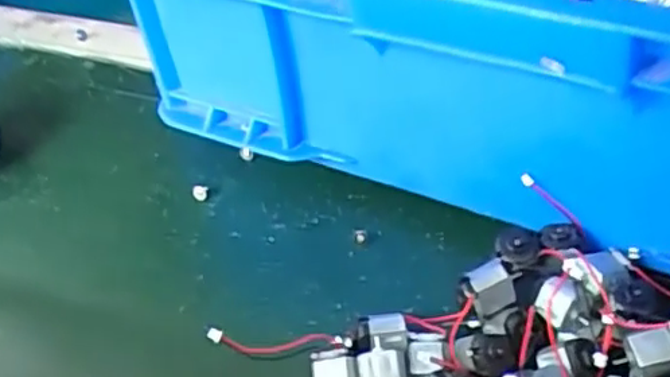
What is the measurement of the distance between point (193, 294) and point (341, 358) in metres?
0.092

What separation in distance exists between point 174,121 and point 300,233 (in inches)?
4.05

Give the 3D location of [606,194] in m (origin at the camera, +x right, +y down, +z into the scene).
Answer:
(0.114, 0.003, 0.319)

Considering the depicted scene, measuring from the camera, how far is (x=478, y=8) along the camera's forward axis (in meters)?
0.269

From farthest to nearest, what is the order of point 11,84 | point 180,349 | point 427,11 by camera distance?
point 11,84 > point 180,349 > point 427,11

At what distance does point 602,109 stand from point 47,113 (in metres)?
0.348

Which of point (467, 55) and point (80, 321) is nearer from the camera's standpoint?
point (467, 55)

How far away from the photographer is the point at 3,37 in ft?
1.863

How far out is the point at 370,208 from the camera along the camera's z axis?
0.398 meters

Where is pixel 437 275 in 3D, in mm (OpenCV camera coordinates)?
(49, 42, 362)

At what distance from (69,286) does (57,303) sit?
1.0 cm

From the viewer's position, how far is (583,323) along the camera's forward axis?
0.311 meters

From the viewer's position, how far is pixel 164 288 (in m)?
0.381

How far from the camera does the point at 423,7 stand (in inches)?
11.21

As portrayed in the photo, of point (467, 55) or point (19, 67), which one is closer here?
point (467, 55)

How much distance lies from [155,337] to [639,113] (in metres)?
0.236

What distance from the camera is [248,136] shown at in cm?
40.9

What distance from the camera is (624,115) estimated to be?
27.4cm

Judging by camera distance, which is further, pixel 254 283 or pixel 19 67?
pixel 19 67

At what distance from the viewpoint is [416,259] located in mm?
372

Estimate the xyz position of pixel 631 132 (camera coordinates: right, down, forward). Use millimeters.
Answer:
(110, -20, 282)

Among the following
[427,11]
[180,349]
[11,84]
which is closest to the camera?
[427,11]
